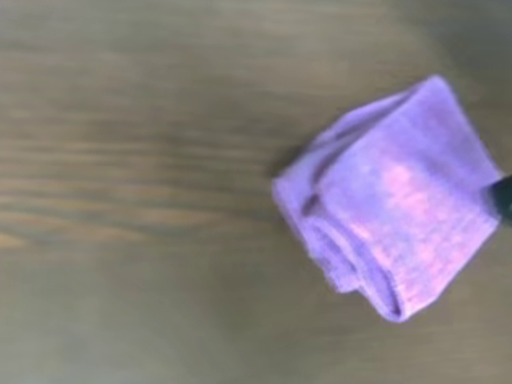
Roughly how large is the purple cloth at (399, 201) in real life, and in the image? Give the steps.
Physical size ≈ 14.1 cm
Edges: (343, 116), (451, 278)
Apparent size = √((451 − 343)² + (278 − 116)²) = 195 px
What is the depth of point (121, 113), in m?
0.36
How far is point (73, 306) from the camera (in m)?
0.32
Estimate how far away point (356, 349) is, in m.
0.35
